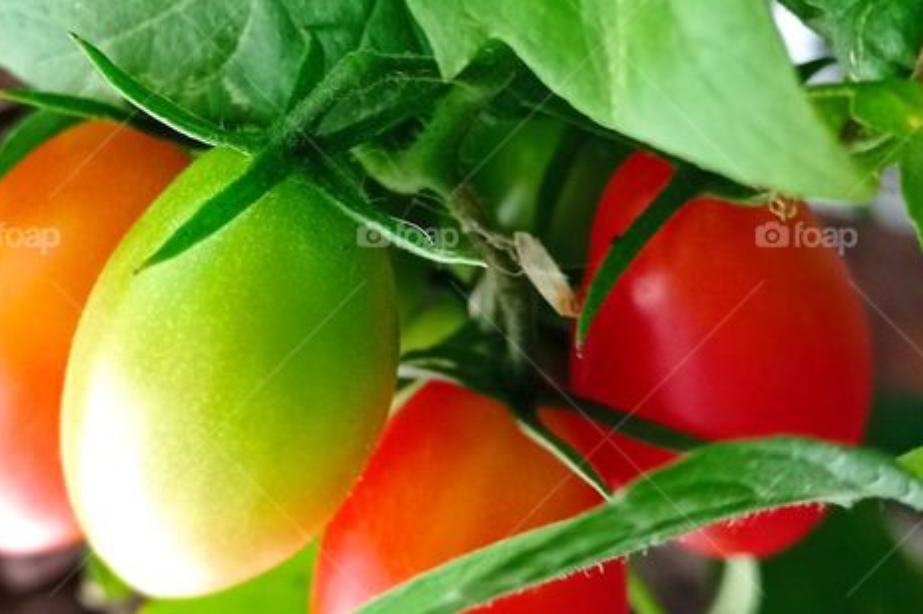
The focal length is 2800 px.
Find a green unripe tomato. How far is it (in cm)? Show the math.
Pixel: (226, 385)
Endpoints: (144, 591), (304, 182)
Span in pixels = √((304 - 144)² + (591 - 182)²) = 439 px
Actual span ≈ 3.6 cm
Distance = focal length · actual span / span in pixels = 2800 · 3.6 / 439 = 23.0 cm
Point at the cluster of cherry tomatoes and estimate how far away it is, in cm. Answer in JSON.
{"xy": [331, 457], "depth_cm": 23.8}
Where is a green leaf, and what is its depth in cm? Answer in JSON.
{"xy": [433, 603], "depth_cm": 19.4}
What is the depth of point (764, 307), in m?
0.254
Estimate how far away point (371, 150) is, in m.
0.236
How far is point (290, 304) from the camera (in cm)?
23.0
